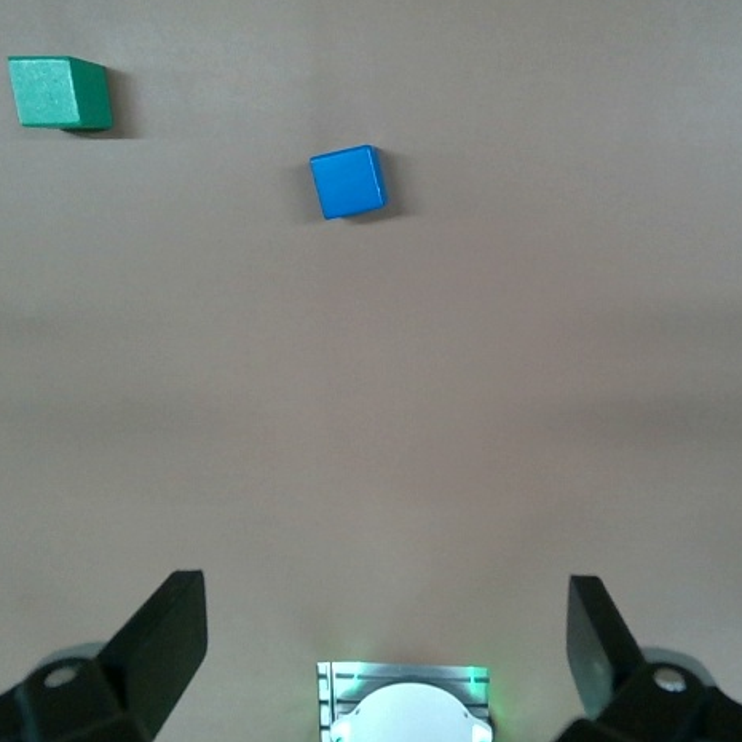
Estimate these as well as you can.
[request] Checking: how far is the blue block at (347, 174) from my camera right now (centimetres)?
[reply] 49.0 centimetres
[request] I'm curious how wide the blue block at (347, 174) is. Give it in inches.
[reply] 2.1 inches
